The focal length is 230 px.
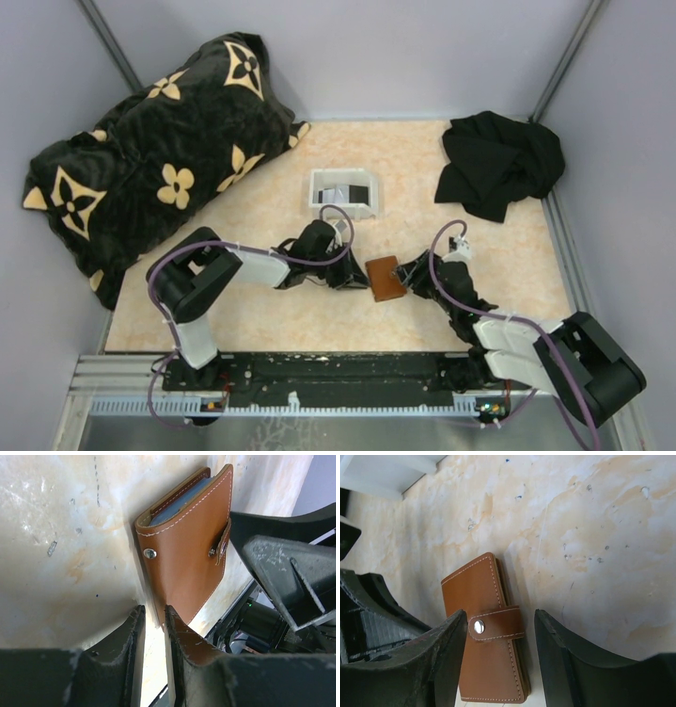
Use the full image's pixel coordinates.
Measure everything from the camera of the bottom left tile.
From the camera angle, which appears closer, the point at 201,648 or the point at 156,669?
the point at 201,648

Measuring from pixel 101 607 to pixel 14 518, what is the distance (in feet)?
0.203

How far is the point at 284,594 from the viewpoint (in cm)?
17.5

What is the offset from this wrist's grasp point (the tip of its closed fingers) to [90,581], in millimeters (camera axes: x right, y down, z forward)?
(-27, -19, -43)

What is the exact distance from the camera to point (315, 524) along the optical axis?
0.688 feet

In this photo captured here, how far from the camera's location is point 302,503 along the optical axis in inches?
21.72

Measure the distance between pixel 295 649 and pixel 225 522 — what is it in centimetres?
26.2

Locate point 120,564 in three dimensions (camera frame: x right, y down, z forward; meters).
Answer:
(-0.025, -0.009, 0.117)

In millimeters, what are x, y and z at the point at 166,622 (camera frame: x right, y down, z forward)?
(-1, 23, 123)

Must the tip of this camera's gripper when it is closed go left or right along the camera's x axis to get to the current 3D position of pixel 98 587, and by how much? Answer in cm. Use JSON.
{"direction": "left", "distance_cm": 2.5}

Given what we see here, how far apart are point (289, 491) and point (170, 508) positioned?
1.182 ft

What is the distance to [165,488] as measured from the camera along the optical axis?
0.404ft

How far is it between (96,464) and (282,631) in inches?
14.75

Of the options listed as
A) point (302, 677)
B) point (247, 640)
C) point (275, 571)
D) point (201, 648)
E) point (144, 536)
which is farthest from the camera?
point (247, 640)

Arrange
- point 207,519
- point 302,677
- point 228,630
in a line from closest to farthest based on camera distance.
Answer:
point 302,677, point 207,519, point 228,630

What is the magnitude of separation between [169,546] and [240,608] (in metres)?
0.311

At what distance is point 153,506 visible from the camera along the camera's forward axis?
0.117 metres

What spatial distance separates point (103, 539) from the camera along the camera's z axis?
10.1cm

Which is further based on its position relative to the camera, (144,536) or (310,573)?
(310,573)

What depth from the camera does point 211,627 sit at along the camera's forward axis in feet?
1.105

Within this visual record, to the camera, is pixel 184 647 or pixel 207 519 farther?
pixel 207 519

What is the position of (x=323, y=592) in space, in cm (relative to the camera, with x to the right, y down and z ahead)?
(11.6, 0.8, 17.6)

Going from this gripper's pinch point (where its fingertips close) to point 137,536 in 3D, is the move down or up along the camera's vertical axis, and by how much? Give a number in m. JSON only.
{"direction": "up", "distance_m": 0.043}

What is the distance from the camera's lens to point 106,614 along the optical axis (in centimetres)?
12.4

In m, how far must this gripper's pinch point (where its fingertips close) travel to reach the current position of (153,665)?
0.087

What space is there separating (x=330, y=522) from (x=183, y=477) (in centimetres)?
15.7

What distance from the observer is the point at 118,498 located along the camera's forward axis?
0.099m
